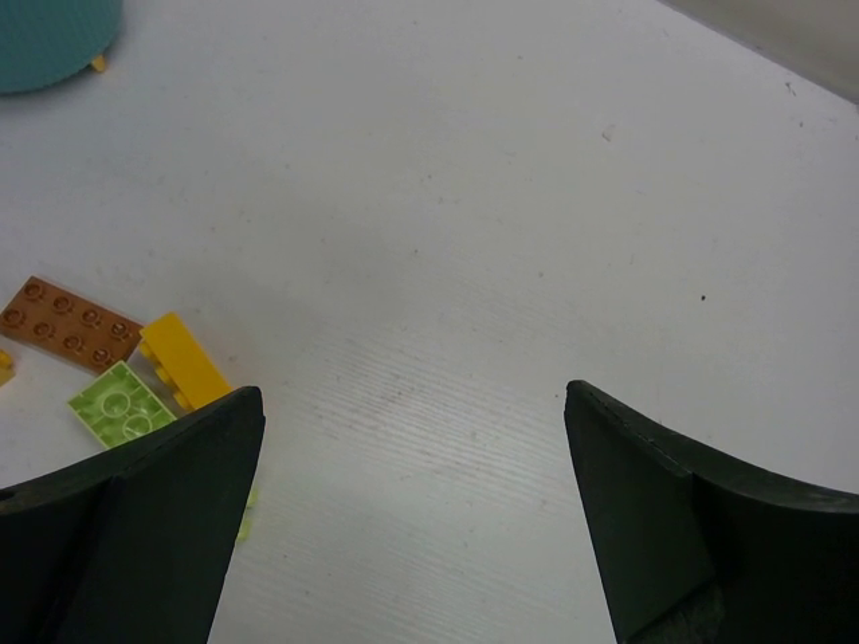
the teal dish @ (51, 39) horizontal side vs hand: Left
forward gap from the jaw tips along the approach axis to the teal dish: 22.2 cm
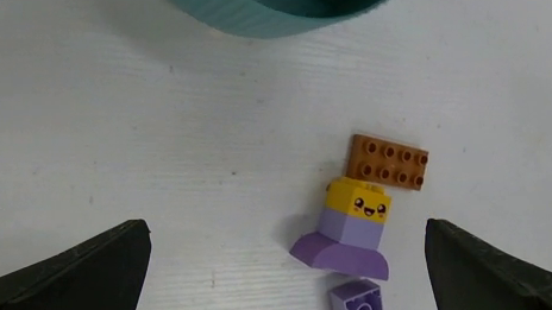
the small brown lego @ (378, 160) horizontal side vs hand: Right
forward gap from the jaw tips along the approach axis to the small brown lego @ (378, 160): 13.9 cm
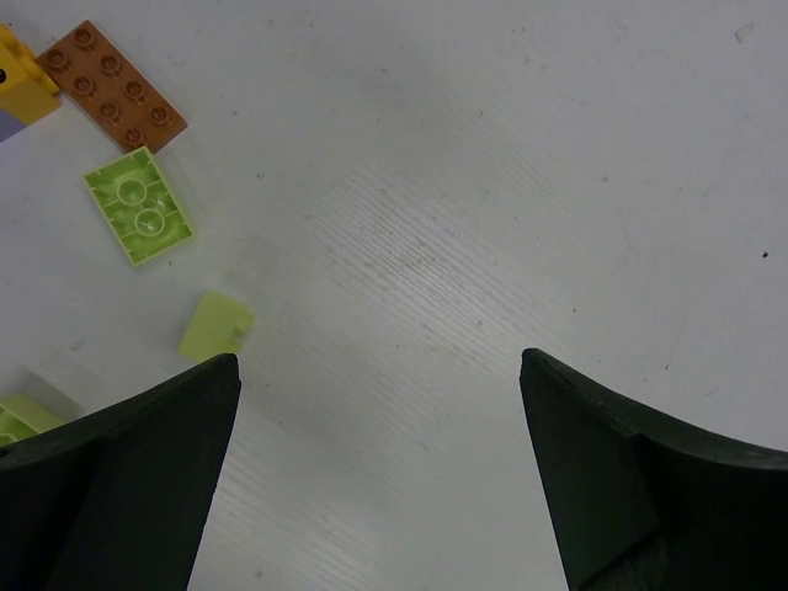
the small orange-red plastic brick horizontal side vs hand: Left
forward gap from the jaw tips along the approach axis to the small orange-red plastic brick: 15.4 cm
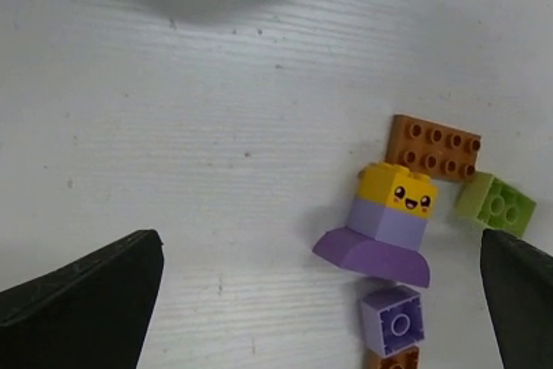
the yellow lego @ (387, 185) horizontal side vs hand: Right
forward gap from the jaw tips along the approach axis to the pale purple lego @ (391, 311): 6.1 cm
